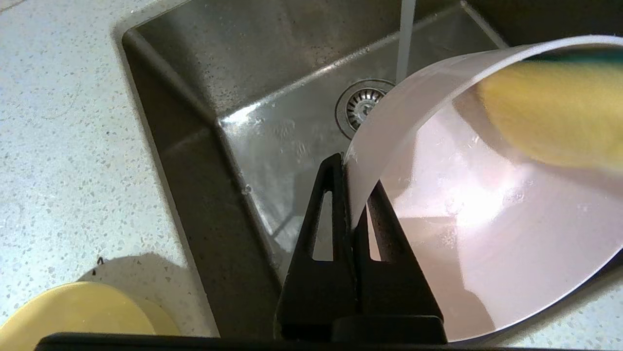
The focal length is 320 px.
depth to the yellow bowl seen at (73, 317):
20 cm
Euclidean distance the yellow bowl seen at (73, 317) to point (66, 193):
11 cm
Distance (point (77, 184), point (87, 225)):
4 cm
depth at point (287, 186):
49 cm
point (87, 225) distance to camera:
25 cm
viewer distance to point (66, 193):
27 cm
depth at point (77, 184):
27 cm
